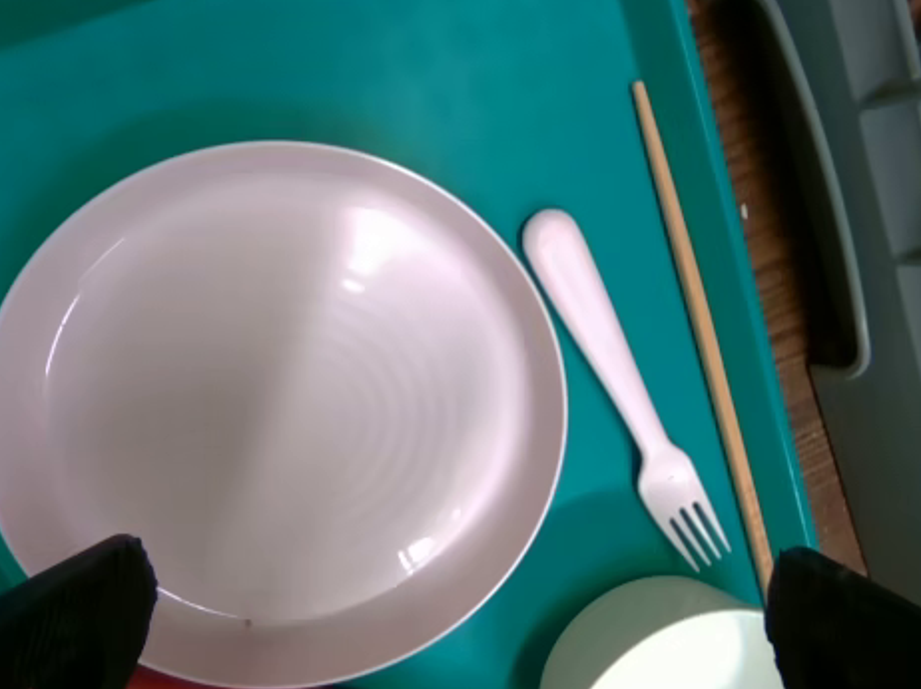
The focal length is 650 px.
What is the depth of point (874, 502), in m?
0.265
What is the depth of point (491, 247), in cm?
21.4
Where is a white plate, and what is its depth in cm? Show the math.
Position in the image: (272, 393)
Edge pixels: (51, 237), (498, 584)
Size in the image = √((498 − 51)² + (584 − 237)²) = 566 px
Actual size ≈ 18.6 cm
Distance = focal length × actual size / size in the image = 650 × 18.6 / 566 = 21.4 cm
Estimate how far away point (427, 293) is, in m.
0.226
